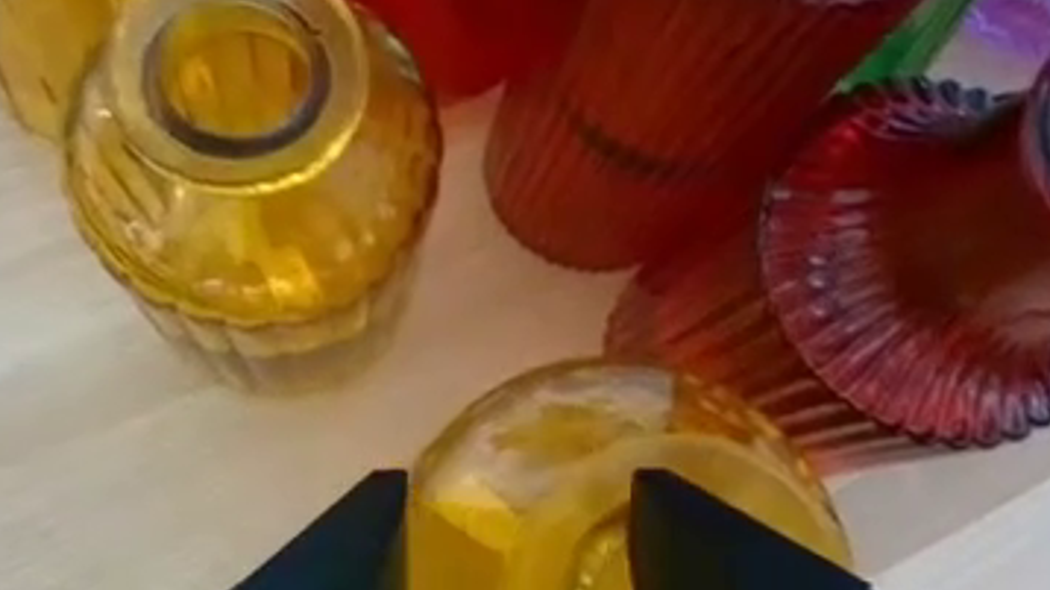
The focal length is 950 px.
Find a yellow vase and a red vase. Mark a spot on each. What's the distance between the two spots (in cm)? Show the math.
Yellow vase: at (253, 139), depth ≈ 13.5 cm
Red vase: at (898, 318), depth ≈ 13.2 cm
Gap across the image ≈ 9.4 cm
Depth gap = 13.5 − 13.2 = 0.3 cm
Distance = √(gap across the image² + depth gap²) = √(9.4² + 0.3²) = 9.4 cm
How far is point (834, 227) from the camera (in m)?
0.14
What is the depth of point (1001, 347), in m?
0.13
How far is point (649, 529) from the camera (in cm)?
9.7
